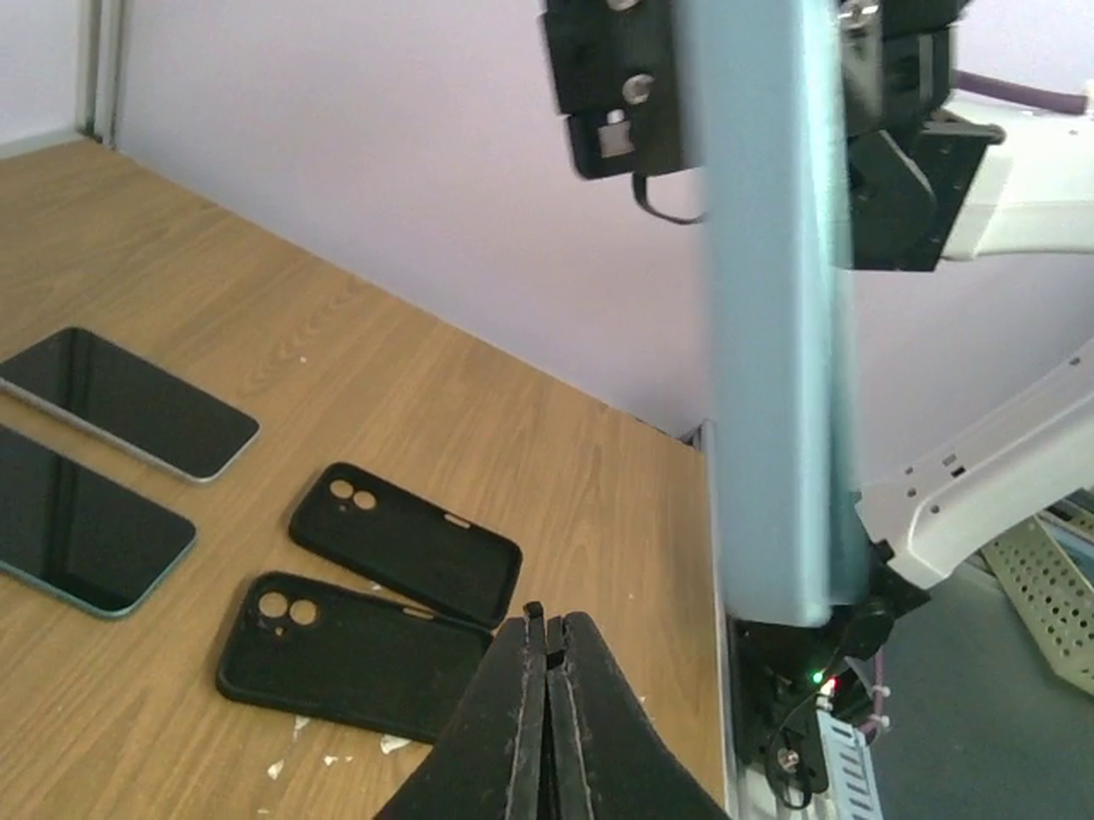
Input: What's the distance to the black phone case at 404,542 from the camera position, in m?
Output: about 0.448 metres
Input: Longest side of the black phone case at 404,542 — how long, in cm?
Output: about 15.3 centimetres
